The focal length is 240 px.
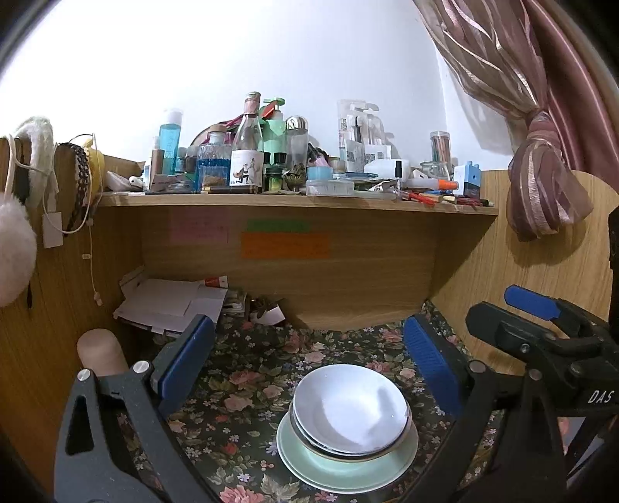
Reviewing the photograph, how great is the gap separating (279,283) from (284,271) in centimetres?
3.4

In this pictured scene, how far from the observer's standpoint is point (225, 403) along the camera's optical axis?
325mm

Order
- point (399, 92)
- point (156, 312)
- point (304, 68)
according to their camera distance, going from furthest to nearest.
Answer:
1. point (399, 92)
2. point (304, 68)
3. point (156, 312)

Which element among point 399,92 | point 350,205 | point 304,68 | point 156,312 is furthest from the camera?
point 399,92

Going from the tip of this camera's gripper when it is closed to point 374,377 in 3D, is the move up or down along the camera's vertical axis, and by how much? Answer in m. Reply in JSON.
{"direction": "down", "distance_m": 0.147}

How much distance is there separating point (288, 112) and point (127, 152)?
42.5 cm

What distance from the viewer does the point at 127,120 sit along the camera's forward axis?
0.418 meters

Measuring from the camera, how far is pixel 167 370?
2.37 inches

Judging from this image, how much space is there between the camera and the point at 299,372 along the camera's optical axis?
1.418 ft

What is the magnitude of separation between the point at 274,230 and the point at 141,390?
1.624 feet

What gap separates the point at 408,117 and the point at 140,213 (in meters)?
0.740

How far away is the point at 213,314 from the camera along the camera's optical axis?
383 millimetres

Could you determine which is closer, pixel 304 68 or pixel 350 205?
pixel 350 205

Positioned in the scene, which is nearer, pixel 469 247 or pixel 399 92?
pixel 469 247

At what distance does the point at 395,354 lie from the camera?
492 millimetres

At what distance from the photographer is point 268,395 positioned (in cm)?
36.2

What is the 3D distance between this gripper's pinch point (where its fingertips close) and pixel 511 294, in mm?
180

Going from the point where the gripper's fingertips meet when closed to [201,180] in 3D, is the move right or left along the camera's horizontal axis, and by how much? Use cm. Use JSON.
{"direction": "left", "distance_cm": 15.8}

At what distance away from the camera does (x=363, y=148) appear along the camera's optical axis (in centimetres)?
47.9

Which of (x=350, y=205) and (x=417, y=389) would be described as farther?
(x=417, y=389)

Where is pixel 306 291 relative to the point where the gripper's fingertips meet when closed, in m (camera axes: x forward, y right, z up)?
(0.446, -0.008, -0.067)

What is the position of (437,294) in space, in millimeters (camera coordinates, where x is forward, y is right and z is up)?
(594, 361, -126)

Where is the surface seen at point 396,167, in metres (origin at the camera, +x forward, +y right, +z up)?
(0.338, 0.135, 0.128)

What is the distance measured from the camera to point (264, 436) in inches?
10.40

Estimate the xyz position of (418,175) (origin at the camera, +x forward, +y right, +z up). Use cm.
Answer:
(42.8, 22.0, 15.1)

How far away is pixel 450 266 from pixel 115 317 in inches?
30.50

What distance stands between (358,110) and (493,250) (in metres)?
0.427
